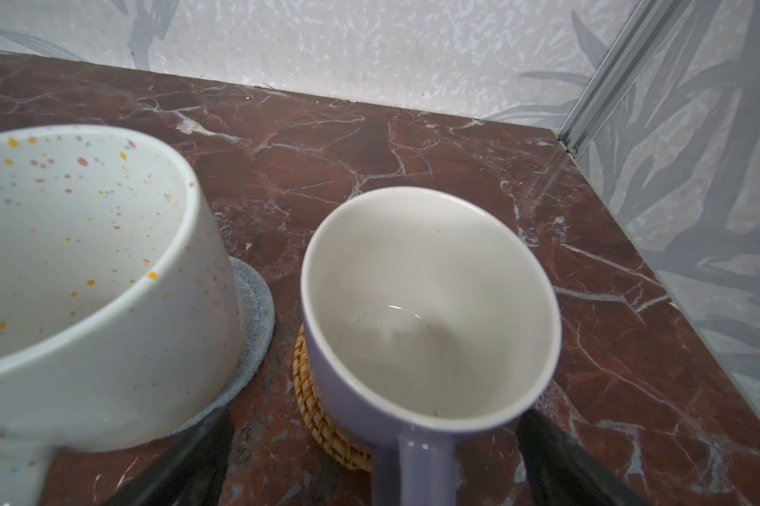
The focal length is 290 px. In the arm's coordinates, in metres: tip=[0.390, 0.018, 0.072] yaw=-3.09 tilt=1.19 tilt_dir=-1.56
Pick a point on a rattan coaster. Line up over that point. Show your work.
Rattan coaster: at (340, 445)
Spot straight below the gripper: (367, 421)
Gap right in the picture ≈ -0.007 m
Gap up in the picture ≈ 0.003 m
Picture right, in the arm's axes = (cos(yaw), sin(yaw)) = (cos(-3.09), sin(-3.09)) = (-0.999, -0.052)
Picture up, in the arm's axes = (-sin(yaw), cos(yaw)) = (0.052, -0.999)
Move = gap right × picture right + gap up × picture up = -0.007 × (-0.999, -0.052) + 0.003 × (0.052, -0.999) = (0.007, -0.003) m
Target = tip + move = (0.390, 0.018) + (0.007, -0.003) = (0.397, 0.015) m
Length of the move = √(0.007² + (-0.003)²) = 0.008 m
Lined up already (within 0.02 m)? 0.008 < 0.02, so yes
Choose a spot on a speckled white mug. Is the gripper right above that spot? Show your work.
Speckled white mug: at (107, 314)
Spot straight below the gripper: (367, 421)
Gap right in the picture ≈ -0.066 m
Gap up in the picture ≈ 0.011 m
Picture right, in the arm's axes = (cos(yaw), sin(yaw)) = (cos(-3.09), sin(-3.09)) = (-0.999, -0.052)
Picture up, in the arm's axes = (-sin(yaw), cos(yaw)) = (0.052, -0.999)
Move = gap right × picture right + gap up × picture up = -0.066 × (-0.999, -0.052) + 0.011 × (0.052, -0.999) = (0.067, -0.008) m
Target = tip + move = (0.390, 0.018) + (0.067, -0.008) = (0.457, 0.010) m
Length of the move = √(0.067² + (-0.008)²) = 0.067 m
Lined up (within 0.02 m)? 0.067 ≥ 0.02, so no
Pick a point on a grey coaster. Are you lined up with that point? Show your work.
Grey coaster: at (252, 288)
Spot straight below the gripper: (367, 421)
Gap right in the picture ≈ -0.068 m
Gap up in the picture ≈ 0.084 m
Picture right, in the arm's axes = (cos(yaw), sin(yaw)) = (cos(-3.09), sin(-3.09)) = (-0.999, -0.052)
Picture up, in the arm's axes = (-sin(yaw), cos(yaw)) = (0.052, -0.999)
Move = gap right × picture right + gap up × picture up = -0.068 × (-0.999, -0.052) + 0.084 × (0.052, -0.999) = (0.072, -0.080) m
Target = tip + move = (0.390, 0.018) + (0.072, -0.080) = (0.462, -0.062) m
Length of the move = √(0.072² + (-0.080)²) = 0.108 m
Lined up (within 0.02 m)? 0.108 ≥ 0.02, so no
